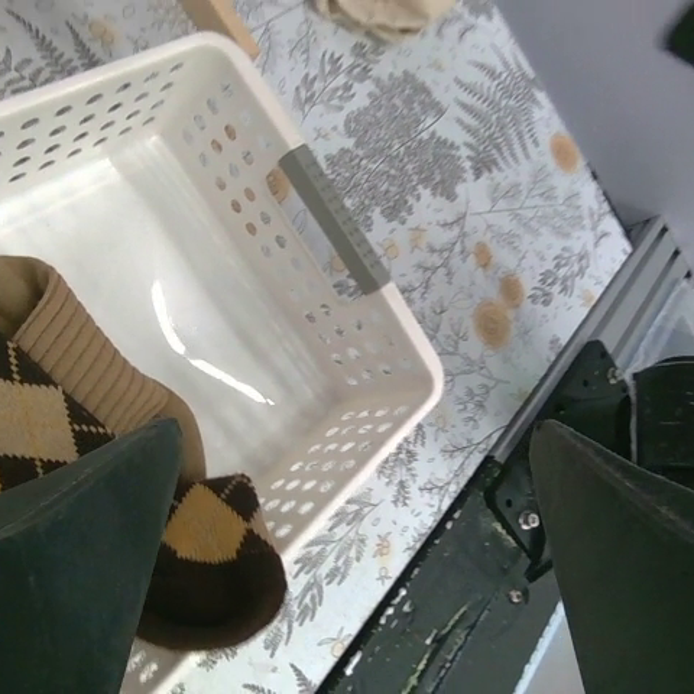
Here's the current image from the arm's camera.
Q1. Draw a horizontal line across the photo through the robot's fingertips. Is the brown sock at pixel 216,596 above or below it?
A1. below

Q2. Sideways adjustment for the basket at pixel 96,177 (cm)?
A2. left by 13.8 centimetres

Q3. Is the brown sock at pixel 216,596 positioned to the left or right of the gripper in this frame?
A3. left

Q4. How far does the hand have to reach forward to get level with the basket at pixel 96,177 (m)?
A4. 0.194 metres

